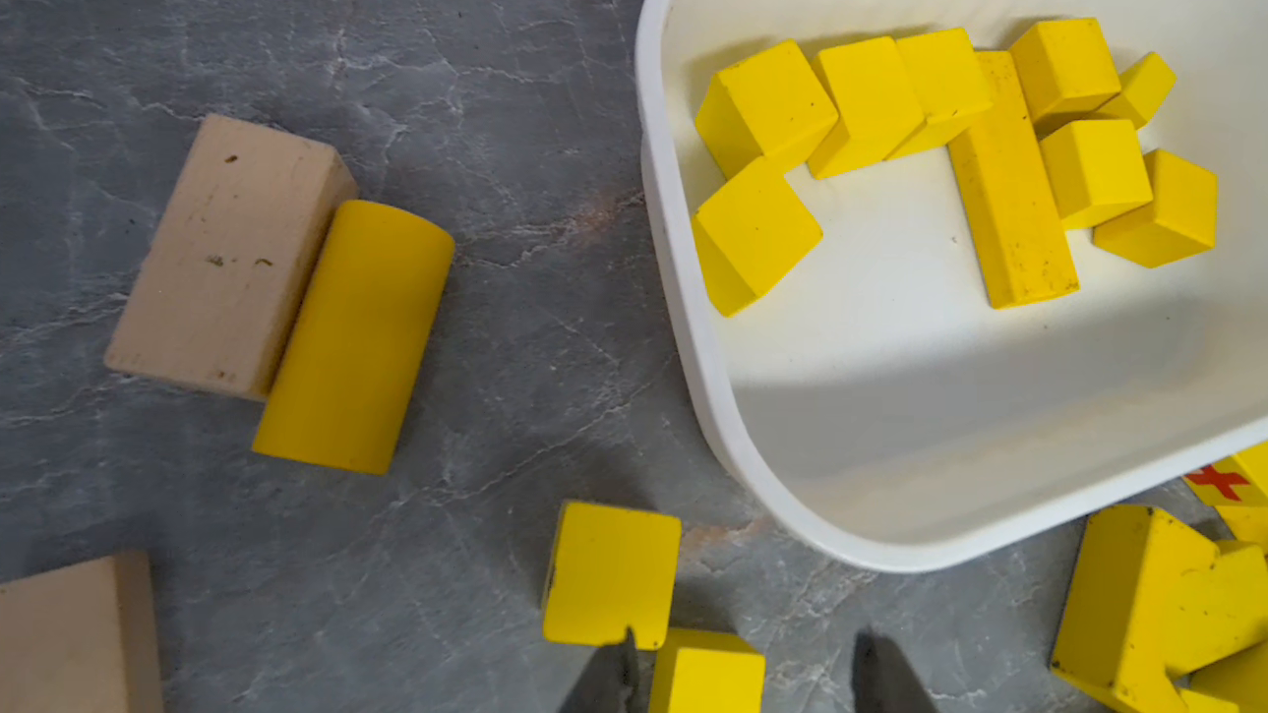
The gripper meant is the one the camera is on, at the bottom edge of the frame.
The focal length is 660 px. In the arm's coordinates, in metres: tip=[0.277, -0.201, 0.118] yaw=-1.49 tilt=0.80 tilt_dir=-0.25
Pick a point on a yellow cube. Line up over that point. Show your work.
Yellow cube: at (617, 549)
Where the gripper would land: (636, 609)
Gap right in the picture ≈ -0.005 m
Gap up in the picture ≈ 0.012 m
Picture right, in the arm's axes = (cos(yaw), sin(yaw)) = (cos(-1.49), sin(-1.49)) = (0.081, -0.997)
Picture up, in the arm's axes = (-sin(yaw), cos(yaw)) = (0.997, 0.081)
Move = gap right * picture right + gap up * picture up = -0.005 * (0.081, -0.997) + 0.012 * (0.997, 0.081) = (0.012, 0.006) m
New position = tip + move = (0.277, -0.201) + (0.012, 0.006) = (0.289, -0.195) m
Distance to move = sqrt(0.012^2 + 0.006^2) = 0.013 m
Lined up before moving (within 0.02 m)? 0.013 < 0.02, so yes
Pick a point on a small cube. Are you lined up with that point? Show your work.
Small cube: at (1161, 233)
Where the gripper would land: (636, 609)
Gap right in the picture ≈ 0.190 m
Gap up in the picture ≈ 0.113 m
Picture right, in the arm's axes = (cos(yaw), sin(yaw)) = (cos(-1.49), sin(-1.49)) = (0.081, -0.997)
Picture up, in the arm's axes = (-sin(yaw), cos(yaw)) = (0.997, 0.081)
Move = gap right * picture right + gap up * picture up = 0.190 * (0.081, -0.997) + 0.113 * (0.997, 0.081) = (0.128, -0.180) m
New position = tip + move = (0.277, -0.201) + (0.128, -0.180) = (0.405, -0.381) m
Distance to move = sqrt(0.128^2 + (-0.180)^2) = 0.221 m
Lined up (within 0.02 m)? 0.221 >= 0.02, so no
